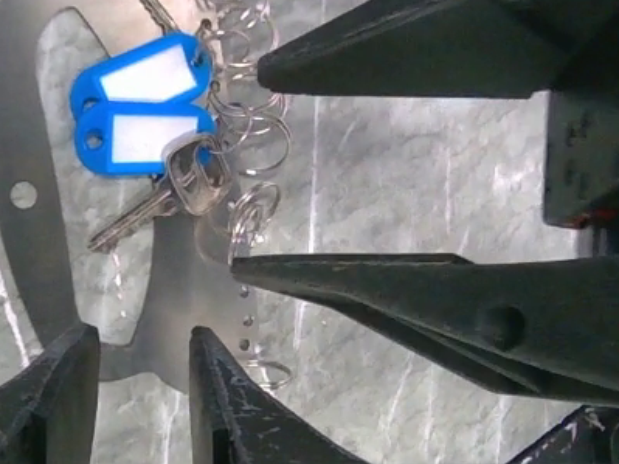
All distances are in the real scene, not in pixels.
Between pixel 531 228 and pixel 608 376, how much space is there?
24.4 cm

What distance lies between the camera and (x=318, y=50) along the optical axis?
6.86 inches

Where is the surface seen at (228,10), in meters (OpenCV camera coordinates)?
(-0.028, -0.075, 0.228)

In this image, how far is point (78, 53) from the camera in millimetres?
192

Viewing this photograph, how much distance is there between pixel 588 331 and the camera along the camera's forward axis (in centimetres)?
11.5

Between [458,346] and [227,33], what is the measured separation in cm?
12.8

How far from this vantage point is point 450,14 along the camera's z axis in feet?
0.515

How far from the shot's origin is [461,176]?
311mm

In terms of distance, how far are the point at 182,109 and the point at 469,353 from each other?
0.370 ft

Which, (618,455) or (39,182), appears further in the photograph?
(618,455)

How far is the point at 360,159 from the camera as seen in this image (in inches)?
10.64

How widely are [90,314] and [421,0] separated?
4.88 inches

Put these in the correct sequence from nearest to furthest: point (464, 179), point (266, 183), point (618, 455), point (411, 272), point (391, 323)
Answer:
point (411, 272)
point (391, 323)
point (266, 183)
point (464, 179)
point (618, 455)

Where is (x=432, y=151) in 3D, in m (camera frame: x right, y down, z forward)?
(0.049, -0.033, 0.297)

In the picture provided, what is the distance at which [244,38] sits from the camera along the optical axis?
0.233 metres

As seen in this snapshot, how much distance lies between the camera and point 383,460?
28.2 cm

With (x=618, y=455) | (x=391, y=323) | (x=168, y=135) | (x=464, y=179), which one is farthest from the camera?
(x=618, y=455)

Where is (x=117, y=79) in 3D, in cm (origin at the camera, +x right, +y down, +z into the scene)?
(-5.8, -4.6, 19.8)

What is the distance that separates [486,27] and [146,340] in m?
0.129

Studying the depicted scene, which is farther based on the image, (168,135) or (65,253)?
(168,135)

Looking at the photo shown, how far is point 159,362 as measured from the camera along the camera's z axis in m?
0.212

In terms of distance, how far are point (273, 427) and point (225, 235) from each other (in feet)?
0.472
